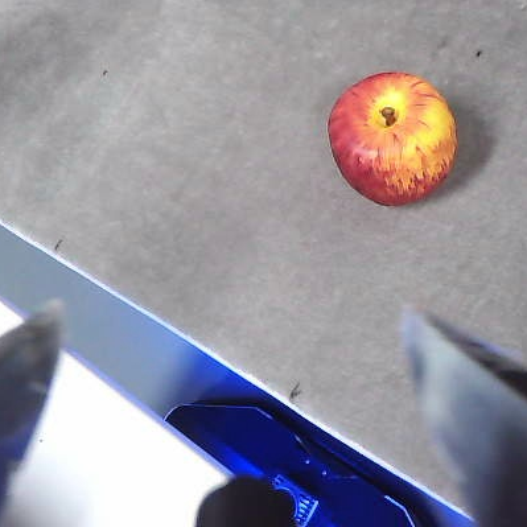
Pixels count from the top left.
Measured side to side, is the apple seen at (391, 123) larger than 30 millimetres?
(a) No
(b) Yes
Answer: (b)
